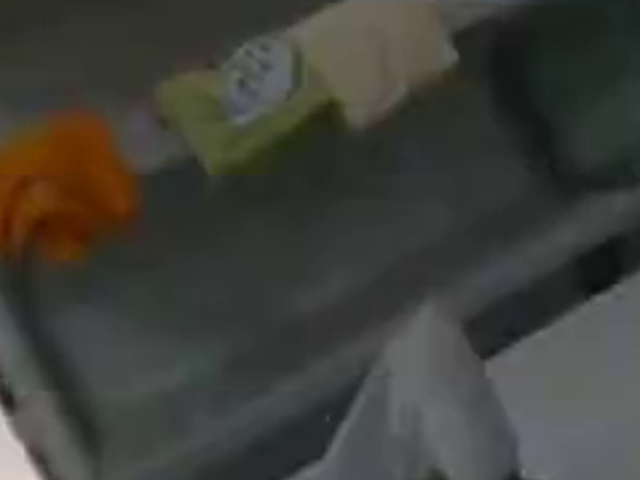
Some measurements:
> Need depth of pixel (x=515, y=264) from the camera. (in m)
1.220 m
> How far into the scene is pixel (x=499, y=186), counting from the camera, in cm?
163.2 cm
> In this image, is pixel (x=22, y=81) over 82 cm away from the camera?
Yes
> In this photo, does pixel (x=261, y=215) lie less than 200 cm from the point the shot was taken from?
Yes
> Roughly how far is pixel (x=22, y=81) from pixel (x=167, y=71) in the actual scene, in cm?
22.8 cm
